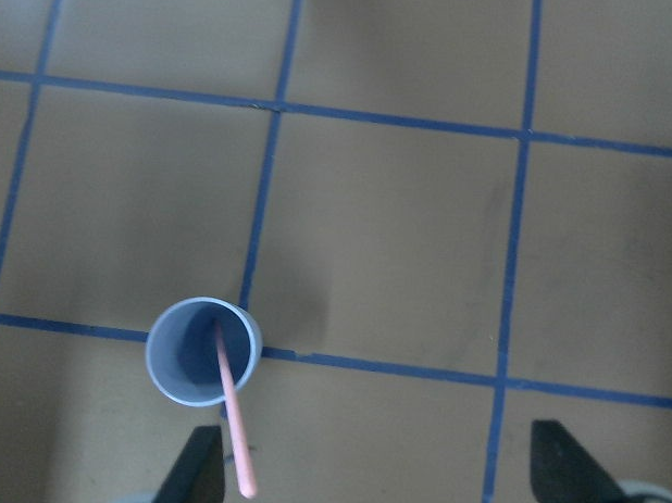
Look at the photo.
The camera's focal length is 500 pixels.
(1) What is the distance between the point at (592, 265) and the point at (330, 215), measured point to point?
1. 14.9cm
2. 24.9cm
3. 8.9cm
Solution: 2
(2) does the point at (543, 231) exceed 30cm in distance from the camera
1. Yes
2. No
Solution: 1
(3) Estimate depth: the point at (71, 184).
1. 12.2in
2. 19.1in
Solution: 2
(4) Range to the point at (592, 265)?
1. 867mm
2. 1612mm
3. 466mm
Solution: 3
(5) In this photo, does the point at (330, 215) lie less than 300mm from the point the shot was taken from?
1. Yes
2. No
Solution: 2
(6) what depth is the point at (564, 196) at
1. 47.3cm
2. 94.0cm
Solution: 1
